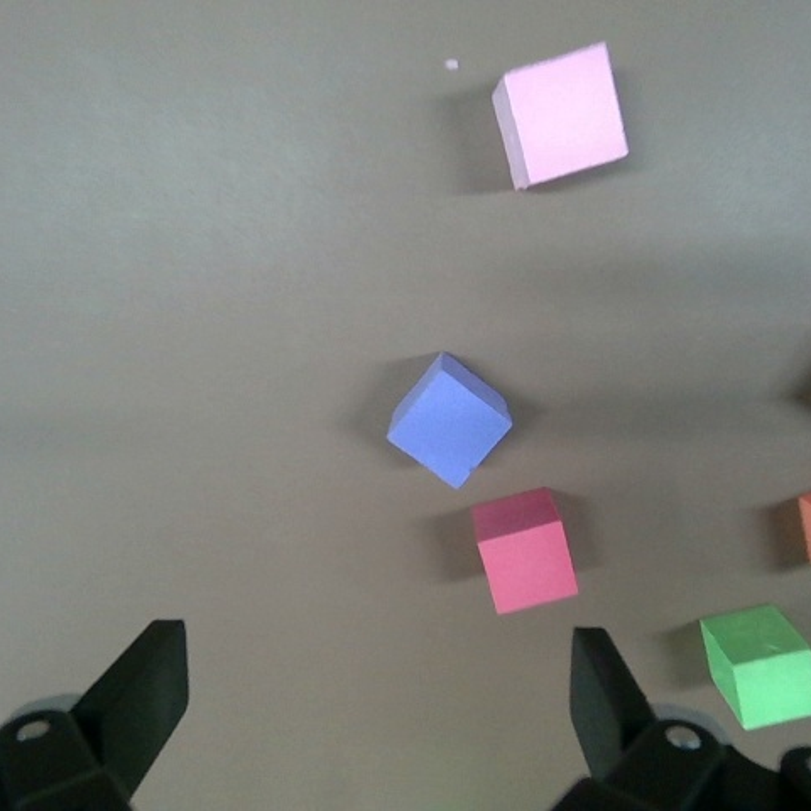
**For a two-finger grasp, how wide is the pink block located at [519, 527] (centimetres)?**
5.8 cm

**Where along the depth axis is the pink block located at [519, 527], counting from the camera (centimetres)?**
45.4 cm

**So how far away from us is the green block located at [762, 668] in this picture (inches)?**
18.8 in

